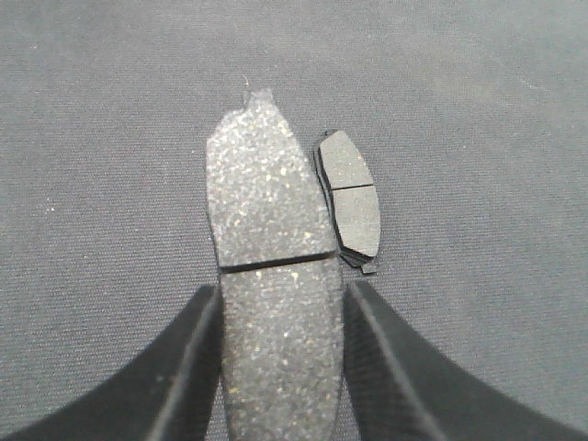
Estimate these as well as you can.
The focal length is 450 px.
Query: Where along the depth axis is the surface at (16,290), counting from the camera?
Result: I'd say 28.1cm.
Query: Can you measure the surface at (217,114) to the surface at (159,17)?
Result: They're about 11.2cm apart.
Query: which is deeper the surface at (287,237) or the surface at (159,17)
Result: I'd go with the surface at (159,17).
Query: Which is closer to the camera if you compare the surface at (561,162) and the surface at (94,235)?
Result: It's the surface at (94,235).
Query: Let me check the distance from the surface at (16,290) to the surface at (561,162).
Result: Roughly 41.3cm in a straight line.
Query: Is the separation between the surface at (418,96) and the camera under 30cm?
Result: no
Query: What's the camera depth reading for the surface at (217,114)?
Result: Roughly 35.6cm.
